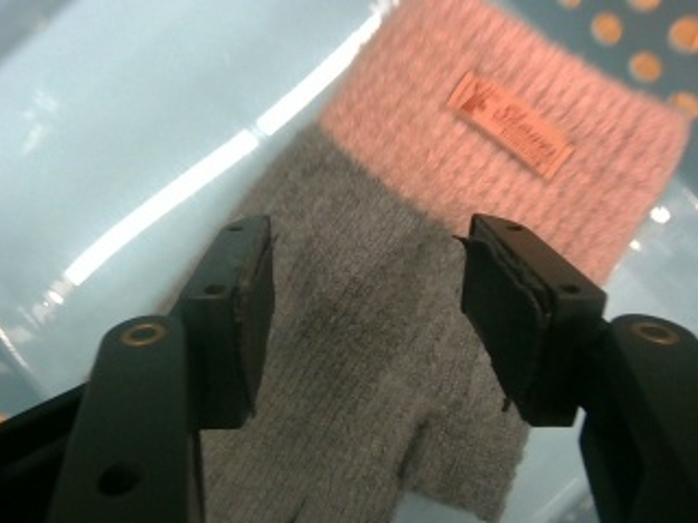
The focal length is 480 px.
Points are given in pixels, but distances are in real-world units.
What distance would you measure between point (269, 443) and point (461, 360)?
65 mm

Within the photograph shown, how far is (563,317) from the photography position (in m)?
0.07

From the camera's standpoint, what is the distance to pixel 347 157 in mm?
152

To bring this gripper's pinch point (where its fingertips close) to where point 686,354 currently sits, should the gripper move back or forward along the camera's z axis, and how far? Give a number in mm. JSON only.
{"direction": "back", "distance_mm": 44}

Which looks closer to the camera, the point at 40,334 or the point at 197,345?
the point at 197,345

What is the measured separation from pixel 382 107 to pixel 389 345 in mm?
76

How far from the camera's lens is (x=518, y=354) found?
0.08m

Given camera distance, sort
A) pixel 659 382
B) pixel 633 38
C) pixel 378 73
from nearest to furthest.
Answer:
pixel 659 382 < pixel 633 38 < pixel 378 73

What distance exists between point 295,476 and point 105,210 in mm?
103

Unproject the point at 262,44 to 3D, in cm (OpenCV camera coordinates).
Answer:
(-2.8, -7.1, 15.5)

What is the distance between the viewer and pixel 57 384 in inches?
5.76

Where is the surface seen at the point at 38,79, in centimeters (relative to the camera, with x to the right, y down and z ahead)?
(-10.2, -6.0, 15.1)

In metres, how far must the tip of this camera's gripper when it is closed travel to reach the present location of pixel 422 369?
0.05

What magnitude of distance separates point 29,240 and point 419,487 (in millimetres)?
146

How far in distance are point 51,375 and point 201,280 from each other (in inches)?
3.92

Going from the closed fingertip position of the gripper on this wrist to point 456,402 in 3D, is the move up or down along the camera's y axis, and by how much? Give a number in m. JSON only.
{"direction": "down", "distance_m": 0.042}

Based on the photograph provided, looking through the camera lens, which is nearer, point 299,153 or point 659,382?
point 659,382

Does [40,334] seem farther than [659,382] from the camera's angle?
Yes

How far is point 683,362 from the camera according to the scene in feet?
0.22

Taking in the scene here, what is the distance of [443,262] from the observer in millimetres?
152

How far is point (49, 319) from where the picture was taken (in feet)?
0.48

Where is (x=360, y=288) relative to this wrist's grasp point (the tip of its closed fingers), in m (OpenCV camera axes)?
(-0.004, 0.006, 0.035)

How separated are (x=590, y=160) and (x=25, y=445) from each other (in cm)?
15.8

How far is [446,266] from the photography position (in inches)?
5.99

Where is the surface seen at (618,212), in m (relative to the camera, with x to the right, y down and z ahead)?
(0.084, -0.015, 0.149)

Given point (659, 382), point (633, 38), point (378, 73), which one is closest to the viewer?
point (659, 382)

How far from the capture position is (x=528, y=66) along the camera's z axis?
0.15 m
